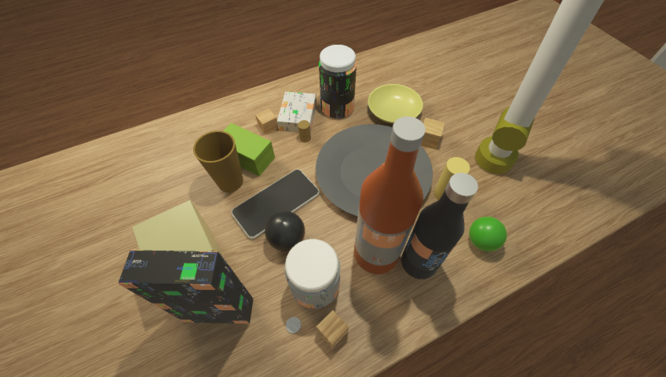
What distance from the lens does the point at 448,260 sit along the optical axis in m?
0.564

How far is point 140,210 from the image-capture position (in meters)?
0.618

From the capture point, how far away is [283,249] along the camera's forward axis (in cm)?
54.0

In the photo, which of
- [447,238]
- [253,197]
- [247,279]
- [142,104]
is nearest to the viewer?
[447,238]

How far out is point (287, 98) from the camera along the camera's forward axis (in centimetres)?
73.4

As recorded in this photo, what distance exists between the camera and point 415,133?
316 millimetres

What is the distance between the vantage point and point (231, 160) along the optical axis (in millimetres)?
566

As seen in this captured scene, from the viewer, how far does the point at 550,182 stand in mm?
647

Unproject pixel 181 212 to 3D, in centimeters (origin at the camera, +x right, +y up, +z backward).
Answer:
(-22.4, -3.5, -50.4)

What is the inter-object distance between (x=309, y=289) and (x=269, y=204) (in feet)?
0.702

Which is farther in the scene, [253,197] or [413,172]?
[253,197]

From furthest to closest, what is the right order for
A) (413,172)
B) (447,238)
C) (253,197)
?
(253,197) → (447,238) → (413,172)

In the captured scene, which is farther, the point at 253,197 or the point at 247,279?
the point at 253,197

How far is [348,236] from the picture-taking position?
0.588 m

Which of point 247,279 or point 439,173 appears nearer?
point 247,279

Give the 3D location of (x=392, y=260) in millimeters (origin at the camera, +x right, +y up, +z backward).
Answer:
(89, -108, -510)

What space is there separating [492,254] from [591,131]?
39.1cm

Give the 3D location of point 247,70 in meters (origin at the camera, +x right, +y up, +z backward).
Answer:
(-0.479, 0.665, -1.915)

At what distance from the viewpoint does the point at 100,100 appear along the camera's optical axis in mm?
1787

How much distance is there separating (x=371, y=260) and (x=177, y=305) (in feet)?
0.884

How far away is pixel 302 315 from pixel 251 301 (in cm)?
8.1

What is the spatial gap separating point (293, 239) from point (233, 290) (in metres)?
0.131

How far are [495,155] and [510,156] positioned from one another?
1.03 inches
